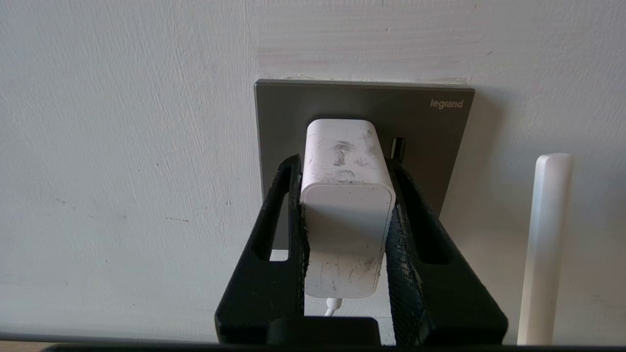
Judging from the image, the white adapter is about 7.1 cm long.
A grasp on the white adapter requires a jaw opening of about 2.9 cm.
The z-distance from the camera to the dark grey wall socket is 13.4 cm.
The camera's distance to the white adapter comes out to 10.0 cm.
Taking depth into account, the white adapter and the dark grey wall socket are 5.8 cm apart.
